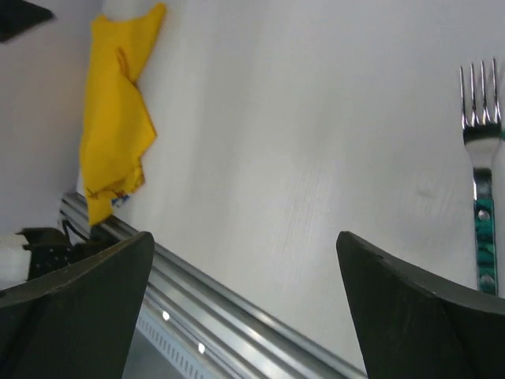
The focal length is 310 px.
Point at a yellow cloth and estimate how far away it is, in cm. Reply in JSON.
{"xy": [118, 134], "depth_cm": 57.1}
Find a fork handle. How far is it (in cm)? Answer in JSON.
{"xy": [483, 205], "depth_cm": 22.2}
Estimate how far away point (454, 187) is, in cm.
23.6
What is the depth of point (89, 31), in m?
0.721
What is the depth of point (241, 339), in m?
0.374
